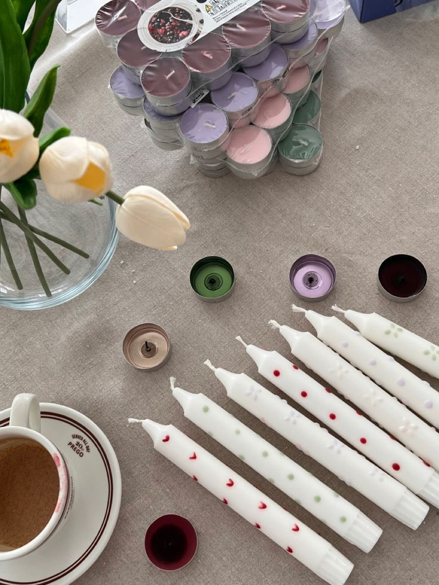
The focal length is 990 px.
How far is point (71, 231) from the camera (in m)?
0.726
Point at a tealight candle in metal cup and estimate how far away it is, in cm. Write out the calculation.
Position in the image: (209, 61)
Edge pixels: (206, 35), (212, 89)
Apparent size = sqrt((212 - 206)**2 + (89 - 35)**2) = 54 px
Actual size ~ 4.2 cm
Depth = focal length * actual size / apparent size = 990 * 4.2 / 54 = 77.0 cm
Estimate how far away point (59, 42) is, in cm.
89.1
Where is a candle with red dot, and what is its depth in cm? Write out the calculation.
Position in the image: (248, 503)
Edge pixels: (130, 418), (346, 578)
Apparent size = sqrt((346 - 130)**2 + (578 - 418)**2) = 269 px
Actual size ~ 19.5 cm
Depth = focal length * actual size / apparent size = 990 * 19.5 / 269 = 71.8 cm
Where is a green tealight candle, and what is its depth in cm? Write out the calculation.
Position in the image: (212, 278)
Edge pixels: (206, 257), (219, 300)
Apparent size = sqrt((219 - 206)**2 + (300 - 257)**2) = 45 px
Actual size ~ 3.6 cm
Depth = focal length * actual size / apparent size = 990 * 3.6 / 45 = 79.2 cm
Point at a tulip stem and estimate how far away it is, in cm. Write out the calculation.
Position in the image: (34, 256)
Edge pixels: (18, 206), (47, 295)
Apparent size = sqrt((47 - 18)**2 + (295 - 206)**2) = 94 px
Actual size ~ 6.7 cm
Depth = focal length * actual size / apparent size = 990 * 6.7 / 94 = 70.6 cm
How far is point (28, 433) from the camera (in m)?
0.680
